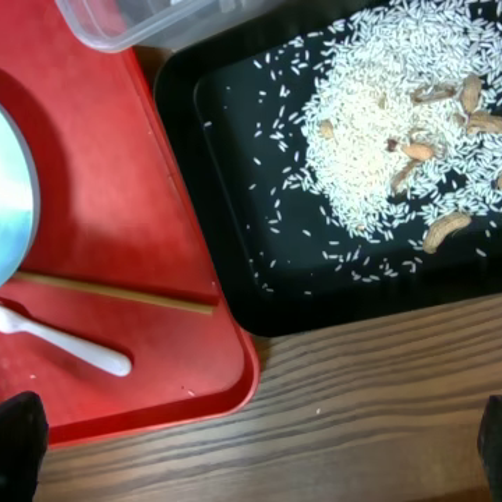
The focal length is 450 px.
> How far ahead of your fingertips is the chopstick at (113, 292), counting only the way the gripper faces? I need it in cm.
Approximately 24.3 cm.
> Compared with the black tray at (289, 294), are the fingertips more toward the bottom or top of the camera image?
The fingertips are closer to the bottom edge than the black tray at (289, 294).
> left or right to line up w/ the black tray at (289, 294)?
Pretty sure it's right.
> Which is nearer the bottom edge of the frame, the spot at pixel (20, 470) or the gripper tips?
The spot at pixel (20, 470) is closer to the bottom edge than the gripper tips.
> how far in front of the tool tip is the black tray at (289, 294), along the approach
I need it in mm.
215 mm from the fingertips.
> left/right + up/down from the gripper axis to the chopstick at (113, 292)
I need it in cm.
You'd move 12.0 cm to the left and 11.0 cm down.
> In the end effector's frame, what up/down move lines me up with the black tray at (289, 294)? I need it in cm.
It's 9.5 cm down.
